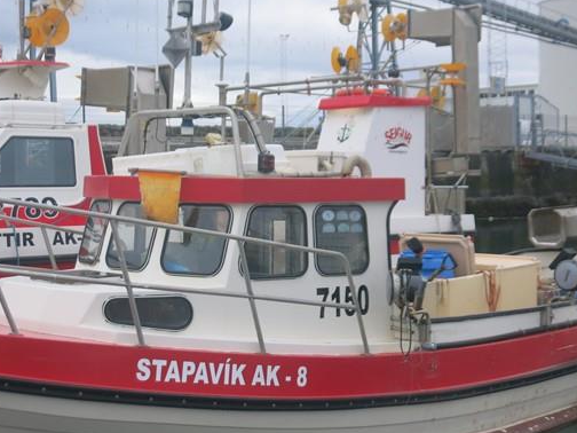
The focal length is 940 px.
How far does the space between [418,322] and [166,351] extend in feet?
7.21

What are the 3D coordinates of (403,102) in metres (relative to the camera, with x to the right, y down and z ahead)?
(1.62, -1.61, 13.30)

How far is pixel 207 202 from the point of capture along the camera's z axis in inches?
274

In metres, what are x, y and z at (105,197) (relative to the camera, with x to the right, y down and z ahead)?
(-1.44, -0.15, 7.38)

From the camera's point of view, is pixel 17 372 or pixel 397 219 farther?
pixel 397 219

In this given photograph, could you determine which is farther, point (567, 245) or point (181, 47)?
point (567, 245)

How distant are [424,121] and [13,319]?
28.0 feet

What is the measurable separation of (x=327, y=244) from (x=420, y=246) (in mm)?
956

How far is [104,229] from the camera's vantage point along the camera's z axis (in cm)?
739

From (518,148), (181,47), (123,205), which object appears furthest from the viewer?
(518,148)

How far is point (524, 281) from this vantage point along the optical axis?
904 cm

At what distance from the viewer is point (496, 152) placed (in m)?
32.7

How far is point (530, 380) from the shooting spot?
8.57 metres

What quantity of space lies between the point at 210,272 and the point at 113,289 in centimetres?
70

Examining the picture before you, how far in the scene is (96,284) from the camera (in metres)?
6.77

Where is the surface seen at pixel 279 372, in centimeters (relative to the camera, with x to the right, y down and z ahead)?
(-6, 112, 667)

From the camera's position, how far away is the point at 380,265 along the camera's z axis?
7.61m

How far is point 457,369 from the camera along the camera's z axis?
307 inches

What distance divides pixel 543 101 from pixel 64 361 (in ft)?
115

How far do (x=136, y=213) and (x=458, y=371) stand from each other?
296 cm

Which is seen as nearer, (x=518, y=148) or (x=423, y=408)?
(x=423, y=408)

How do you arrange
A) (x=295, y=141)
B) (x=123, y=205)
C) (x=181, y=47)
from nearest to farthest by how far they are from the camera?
(x=123, y=205)
(x=181, y=47)
(x=295, y=141)

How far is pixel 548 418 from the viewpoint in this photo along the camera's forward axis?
9.03 metres
